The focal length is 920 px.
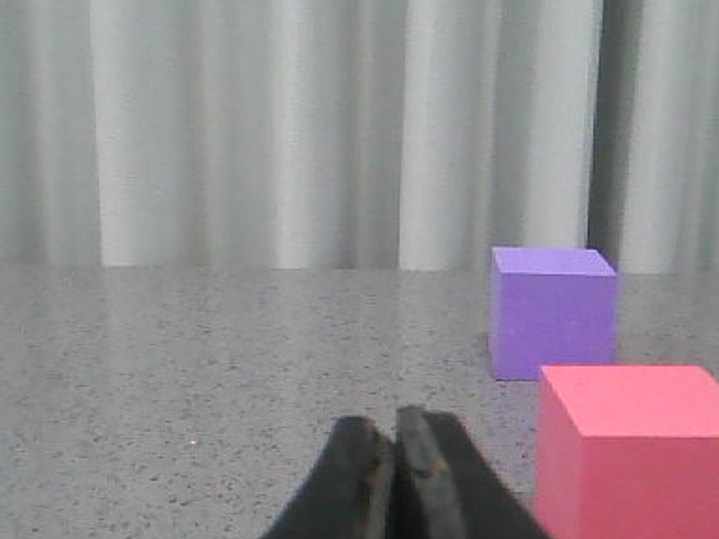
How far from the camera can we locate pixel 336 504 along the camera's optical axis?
9.5cm

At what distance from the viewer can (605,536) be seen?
11.43 inches

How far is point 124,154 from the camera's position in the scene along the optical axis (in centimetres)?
70.8

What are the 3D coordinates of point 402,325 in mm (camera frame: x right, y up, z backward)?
(27, -36, -583)

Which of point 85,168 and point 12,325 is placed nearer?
point 12,325

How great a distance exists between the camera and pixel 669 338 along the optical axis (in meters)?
0.562

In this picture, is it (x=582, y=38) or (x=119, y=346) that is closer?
(x=119, y=346)

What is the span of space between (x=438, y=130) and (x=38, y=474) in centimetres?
41.2

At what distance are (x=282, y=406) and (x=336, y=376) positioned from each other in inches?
1.93

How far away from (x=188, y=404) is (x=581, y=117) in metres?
0.393

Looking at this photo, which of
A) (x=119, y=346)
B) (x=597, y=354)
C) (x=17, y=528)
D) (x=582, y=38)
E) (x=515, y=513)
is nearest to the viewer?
(x=515, y=513)

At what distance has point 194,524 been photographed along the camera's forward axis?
0.348m

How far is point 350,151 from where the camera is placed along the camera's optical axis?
28.77 inches

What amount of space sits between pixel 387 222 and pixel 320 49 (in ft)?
0.477

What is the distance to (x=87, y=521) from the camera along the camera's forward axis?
35.2 cm

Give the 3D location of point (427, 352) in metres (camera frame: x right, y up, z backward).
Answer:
(0.040, -0.048, -0.536)

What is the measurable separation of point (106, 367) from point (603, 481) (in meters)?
0.311

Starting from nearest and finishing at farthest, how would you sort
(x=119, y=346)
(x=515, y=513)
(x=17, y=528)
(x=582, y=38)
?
1. (x=515, y=513)
2. (x=17, y=528)
3. (x=119, y=346)
4. (x=582, y=38)

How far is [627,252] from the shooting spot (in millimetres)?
733

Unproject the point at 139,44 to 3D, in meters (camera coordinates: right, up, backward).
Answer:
(-0.164, 0.169, -0.697)

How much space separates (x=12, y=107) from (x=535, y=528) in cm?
71.8

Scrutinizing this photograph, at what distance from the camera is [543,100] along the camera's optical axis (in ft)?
2.315

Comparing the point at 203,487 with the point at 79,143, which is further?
the point at 79,143
